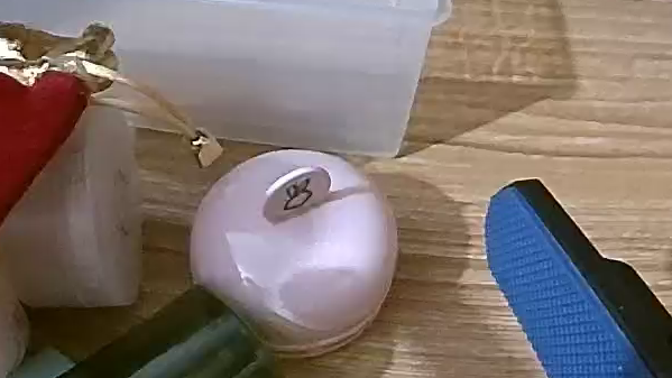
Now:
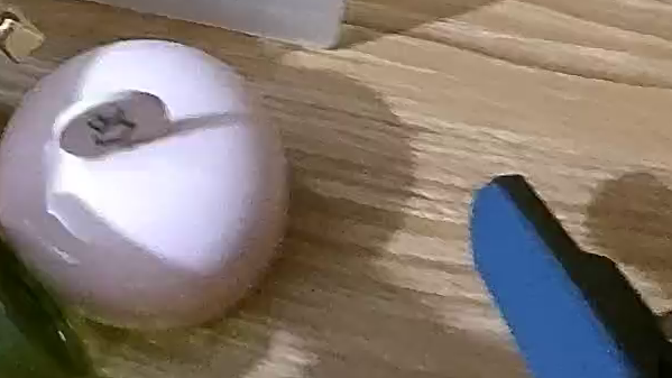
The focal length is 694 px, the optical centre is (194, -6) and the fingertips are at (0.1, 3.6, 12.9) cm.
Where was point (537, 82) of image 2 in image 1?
[542, 164]
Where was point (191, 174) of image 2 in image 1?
[346, 228]
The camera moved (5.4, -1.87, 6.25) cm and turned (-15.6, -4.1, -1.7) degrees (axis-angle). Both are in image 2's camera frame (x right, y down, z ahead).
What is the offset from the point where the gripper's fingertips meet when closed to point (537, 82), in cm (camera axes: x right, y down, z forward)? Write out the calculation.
Same point in image 1: (542, 164)
Lens distortion: too large to triangulate
Estimated depth ≈ 16.5 cm
Right of the camera ≈ 9.0 cm
Down from the camera ≈ 2.3 cm
Offset = (right, down, depth) - fingertips = (9.0, 2.3, 16.5) - (0.1, 3.6, 12.9) = (8.9, -1.3, 3.6) cm
Would the fingertips close on that exact spot? no
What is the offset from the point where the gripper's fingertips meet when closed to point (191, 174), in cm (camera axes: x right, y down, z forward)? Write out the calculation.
Same point in image 1: (346, 228)
Lens distortion: noticeable, but triangulation still works here
Corrected for the turn = (346, 228) rotated by (15.6, 4.1, 1.7) degrees = (386, 38)
Shift in x = 386 - 191 = 195 px
Pixels from centre = 386 - 194 = 192 px
Depth = (focal length × move right - pixels from centre × move ahead) / shift = (694 × 5.4 - 192 × 6.25) / 195 = (3747.6 - 1200) / 195 = 2547.6 / 195 = 13.1 cm
Right of the camera = (x - centre x) × depth / focal length = (191 - 194) × 13.1 / 694 = -0.1 cm
Down from the camera = (y - centre y) × depth / focal length = (174 - (-6)) × 13.1 / 694 = 3.4 cm
Offset = (right, down, depth) - fingertips = (-0.1, 3.4, 13.1) - (0.1, 3.6, 12.9) = (-0.2, -0.2, 0.2) cm
Would the fingertips close on that exact spot? yes
